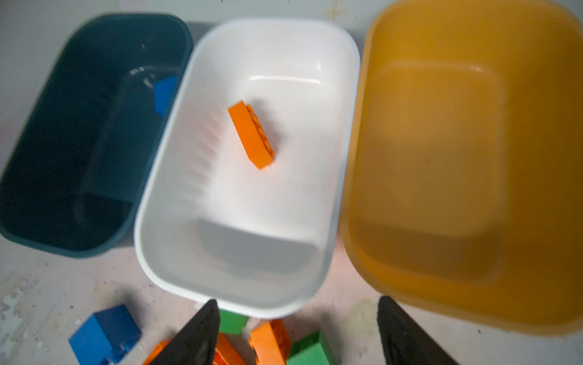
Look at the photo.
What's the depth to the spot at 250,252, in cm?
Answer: 21.5 cm from the camera.
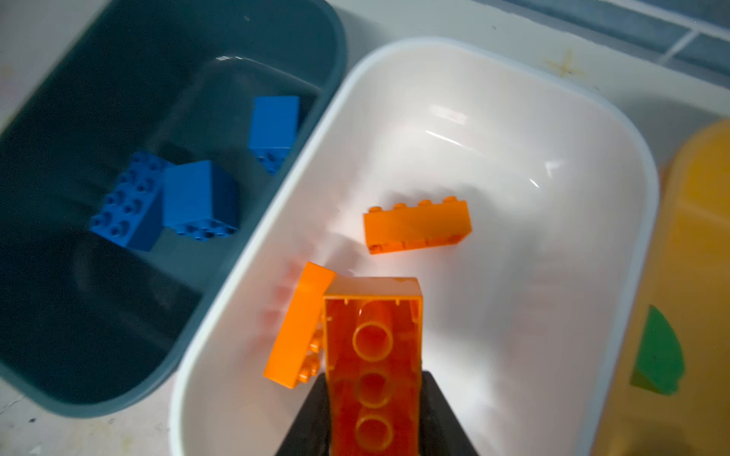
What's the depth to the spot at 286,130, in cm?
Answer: 17.5 cm from the camera.
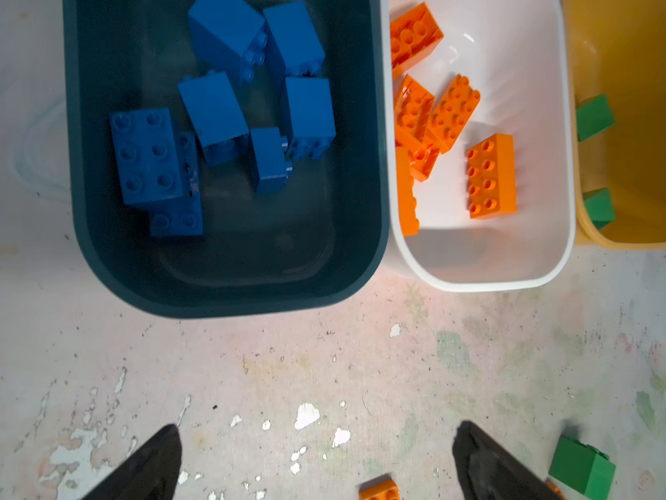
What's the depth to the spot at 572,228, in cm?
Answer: 23.1 cm from the camera.
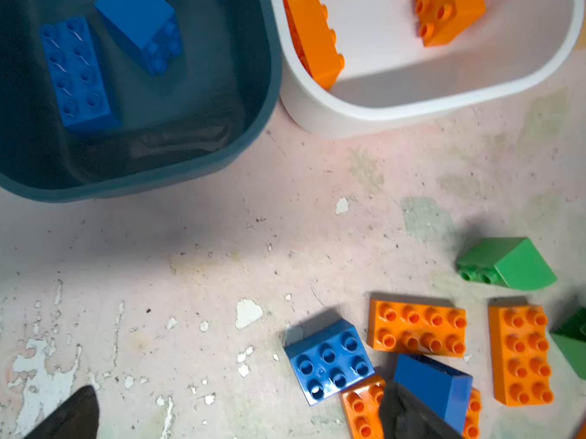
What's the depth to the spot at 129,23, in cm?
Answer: 16.5 cm from the camera.
